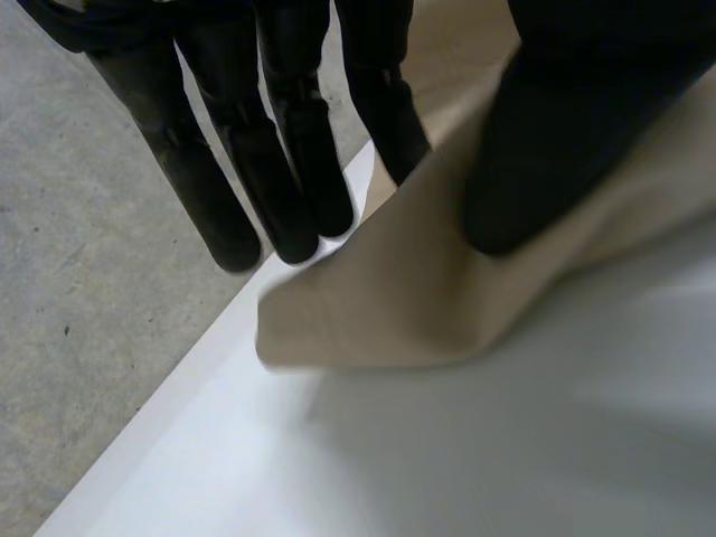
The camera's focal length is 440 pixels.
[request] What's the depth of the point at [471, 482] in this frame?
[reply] 0.093 m.
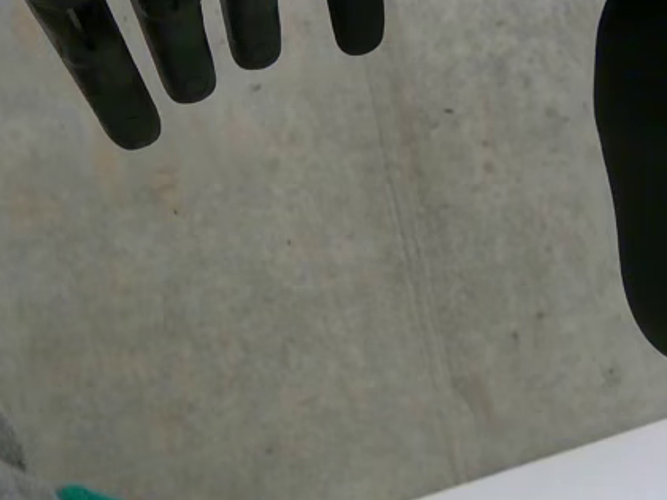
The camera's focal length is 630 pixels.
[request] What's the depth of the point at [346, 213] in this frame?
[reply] 0.698 m.
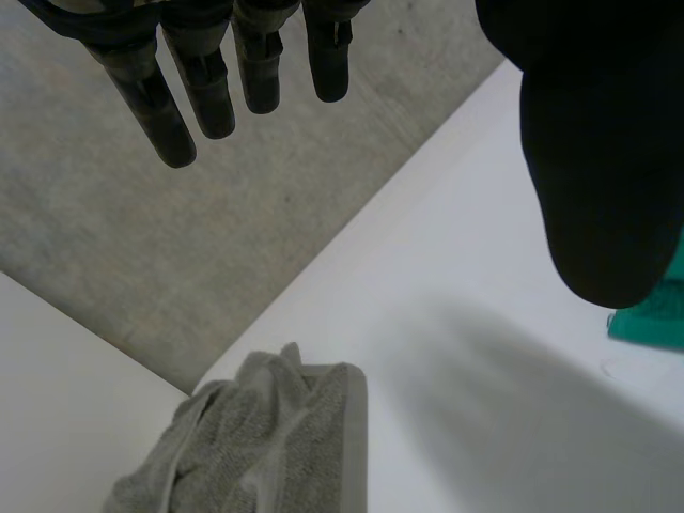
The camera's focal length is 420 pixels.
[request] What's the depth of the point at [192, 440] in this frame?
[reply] 0.336 m.
